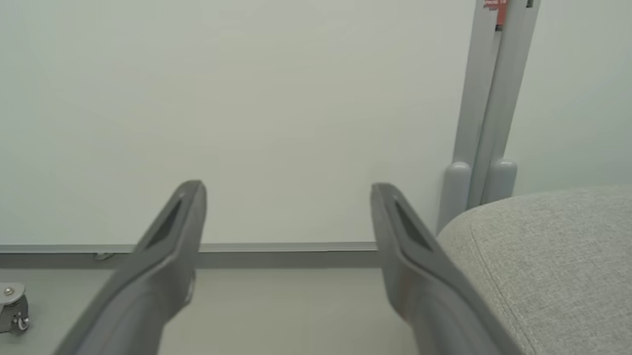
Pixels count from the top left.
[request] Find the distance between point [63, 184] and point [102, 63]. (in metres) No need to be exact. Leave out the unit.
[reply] 0.25
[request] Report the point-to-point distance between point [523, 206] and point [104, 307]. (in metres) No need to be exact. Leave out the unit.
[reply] 0.39
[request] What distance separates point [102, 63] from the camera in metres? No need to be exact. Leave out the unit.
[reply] 0.60
